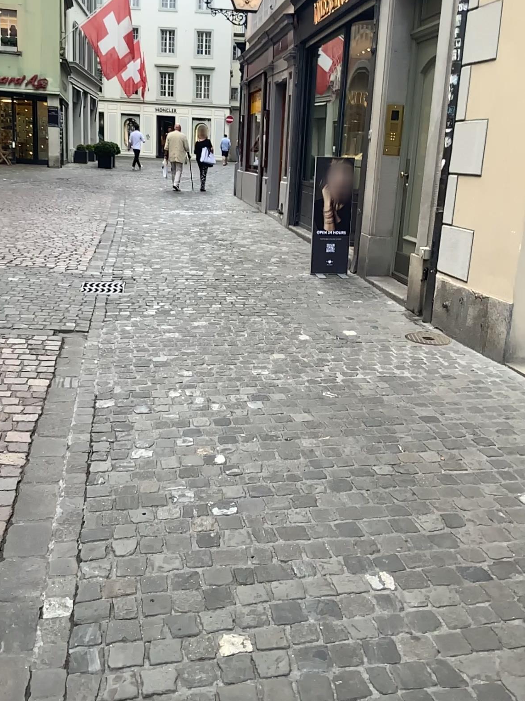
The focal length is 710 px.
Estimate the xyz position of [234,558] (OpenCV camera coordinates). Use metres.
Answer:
(-0.10, 0.70, 2.44)

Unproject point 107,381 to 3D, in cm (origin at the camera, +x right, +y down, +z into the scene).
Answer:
(-88, 17, 402)

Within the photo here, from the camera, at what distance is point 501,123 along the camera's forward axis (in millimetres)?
4572

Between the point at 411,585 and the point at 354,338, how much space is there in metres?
2.77

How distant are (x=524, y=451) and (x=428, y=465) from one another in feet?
1.68

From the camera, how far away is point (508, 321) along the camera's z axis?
459 cm

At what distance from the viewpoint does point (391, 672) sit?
1.95m

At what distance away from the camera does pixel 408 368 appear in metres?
4.44

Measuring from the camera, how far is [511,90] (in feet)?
14.7

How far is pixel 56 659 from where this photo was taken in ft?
6.41

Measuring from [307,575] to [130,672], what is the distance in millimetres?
678

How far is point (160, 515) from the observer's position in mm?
2700

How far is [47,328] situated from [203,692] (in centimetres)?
346

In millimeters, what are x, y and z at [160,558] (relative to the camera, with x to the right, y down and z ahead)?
(-341, 695, 2417)

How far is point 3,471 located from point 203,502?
85 centimetres

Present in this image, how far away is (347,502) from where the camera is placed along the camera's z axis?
2.85 meters

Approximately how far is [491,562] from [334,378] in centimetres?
187

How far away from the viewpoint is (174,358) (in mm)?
4436
